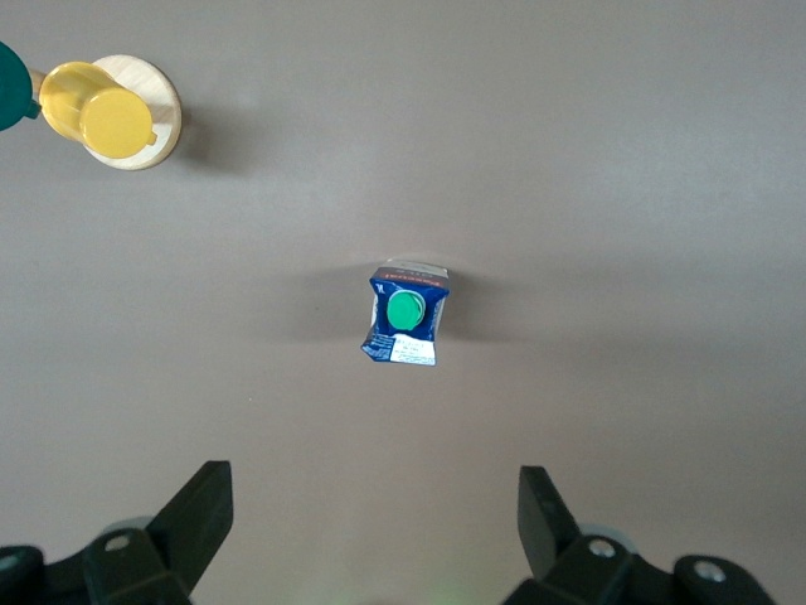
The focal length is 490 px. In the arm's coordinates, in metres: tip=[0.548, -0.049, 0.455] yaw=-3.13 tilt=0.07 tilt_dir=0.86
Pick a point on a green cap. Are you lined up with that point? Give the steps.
Green cap: pixel (407, 305)
Spot straight below the gripper: (409, 337)
Error right in the image ≈ -0.001 m
Error up in the image ≈ 0.028 m
Image right, in the arm's axes = (cos(yaw), sin(yaw)) = (cos(-3.13), sin(-3.13)) = (-1.000, -0.012)
Image up, in the arm's axes = (-sin(yaw), cos(yaw)) = (0.012, -1.000)
Move = error right × image right + error up × image up = -0.001 × (-1.000, -0.012) + 0.028 × (0.012, -1.000) = (0.001, -0.028) m
Target = tip + move = (0.548, -0.049) + (0.001, -0.028) = (0.549, -0.077) m
Distance to move = √(0.001² + (-0.028)²) = 0.028 m
Lined up (within 0.02 m)? 0.028 ≥ 0.02, so no
